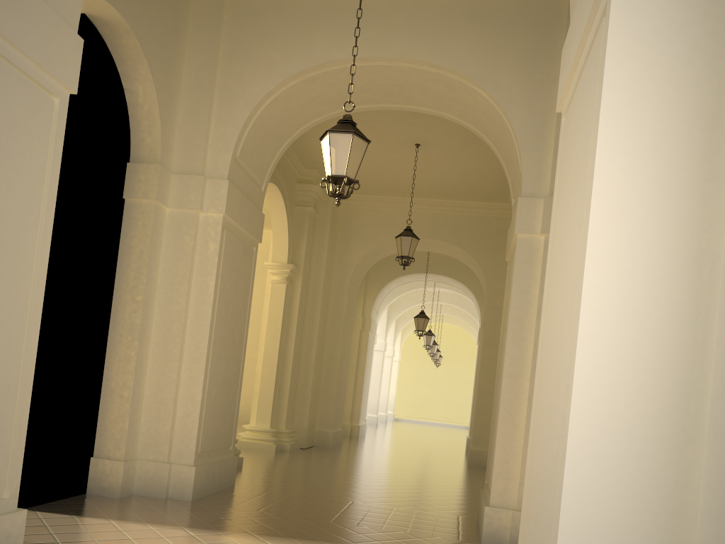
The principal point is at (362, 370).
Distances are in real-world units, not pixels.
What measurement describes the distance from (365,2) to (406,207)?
27.7ft

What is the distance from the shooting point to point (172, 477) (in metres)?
7.63

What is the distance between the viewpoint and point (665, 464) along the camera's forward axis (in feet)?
8.56

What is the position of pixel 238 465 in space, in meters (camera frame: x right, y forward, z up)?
(-2.17, 10.82, -1.64)

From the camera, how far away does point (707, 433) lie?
2572 mm

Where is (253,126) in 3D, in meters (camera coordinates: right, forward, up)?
(-1.41, 7.99, 3.15)

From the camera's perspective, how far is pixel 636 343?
2.65 metres

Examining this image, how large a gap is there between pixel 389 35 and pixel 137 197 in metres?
3.61

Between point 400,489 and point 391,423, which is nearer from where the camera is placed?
point 400,489

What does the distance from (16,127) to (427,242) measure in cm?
1287

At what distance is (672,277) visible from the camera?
2.64 m

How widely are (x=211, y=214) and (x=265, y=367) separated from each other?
670 cm

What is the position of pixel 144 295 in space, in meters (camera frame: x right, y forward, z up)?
(-2.62, 7.43, 0.91)

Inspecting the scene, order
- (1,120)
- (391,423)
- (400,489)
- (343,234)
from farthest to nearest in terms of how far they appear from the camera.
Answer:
(391,423) → (343,234) → (400,489) → (1,120)

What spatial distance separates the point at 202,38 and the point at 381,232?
28.5 feet

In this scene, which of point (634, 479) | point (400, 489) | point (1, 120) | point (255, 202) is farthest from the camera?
point (400, 489)

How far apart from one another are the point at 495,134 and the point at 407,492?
5551 mm

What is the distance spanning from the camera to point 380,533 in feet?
23.0

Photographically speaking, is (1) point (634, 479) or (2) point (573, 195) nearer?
(1) point (634, 479)

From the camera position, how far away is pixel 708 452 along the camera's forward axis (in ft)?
8.35

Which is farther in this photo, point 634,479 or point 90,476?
point 90,476

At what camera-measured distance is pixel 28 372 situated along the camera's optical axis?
4554 millimetres

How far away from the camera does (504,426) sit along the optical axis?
7100 millimetres
